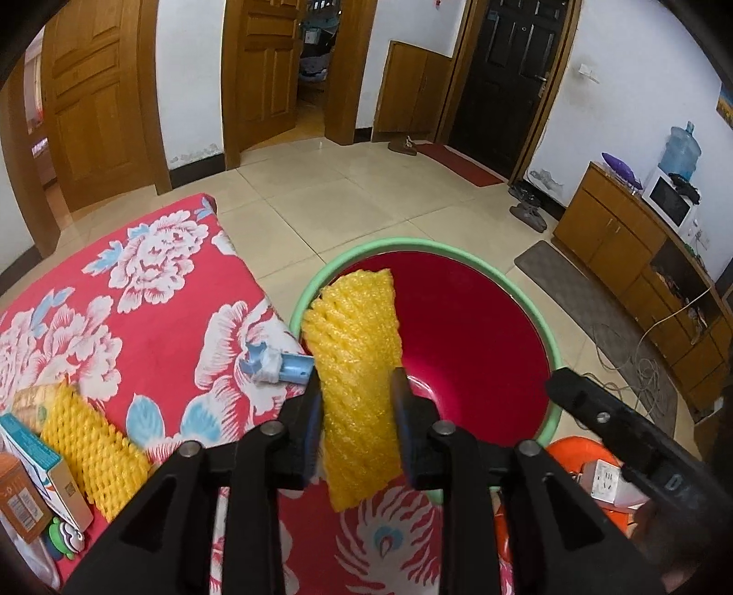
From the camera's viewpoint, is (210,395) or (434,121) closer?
(210,395)

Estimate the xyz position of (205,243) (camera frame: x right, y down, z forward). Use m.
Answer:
(-0.145, -0.055, 0.226)

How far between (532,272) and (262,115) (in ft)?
6.661

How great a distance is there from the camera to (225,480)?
0.198 feet

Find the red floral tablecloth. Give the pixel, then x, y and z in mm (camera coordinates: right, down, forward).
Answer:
(151, 330), at (-154, 20, 162)

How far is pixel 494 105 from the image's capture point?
1760 mm

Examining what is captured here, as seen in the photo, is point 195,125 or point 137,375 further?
point 195,125

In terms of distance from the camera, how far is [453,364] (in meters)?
0.384

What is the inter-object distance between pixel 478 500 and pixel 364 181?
1616mm

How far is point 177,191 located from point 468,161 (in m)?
2.236

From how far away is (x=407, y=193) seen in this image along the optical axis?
1.471m

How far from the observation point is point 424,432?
0.077m

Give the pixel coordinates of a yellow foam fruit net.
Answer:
[355, 366]

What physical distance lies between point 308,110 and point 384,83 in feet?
3.975

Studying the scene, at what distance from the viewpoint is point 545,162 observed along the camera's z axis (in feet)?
5.245

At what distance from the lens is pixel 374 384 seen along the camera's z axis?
0.101 m

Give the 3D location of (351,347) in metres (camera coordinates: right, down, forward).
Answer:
(-0.005, 0.016, 0.104)

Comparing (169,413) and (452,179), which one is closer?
(169,413)

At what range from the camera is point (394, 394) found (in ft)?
0.327
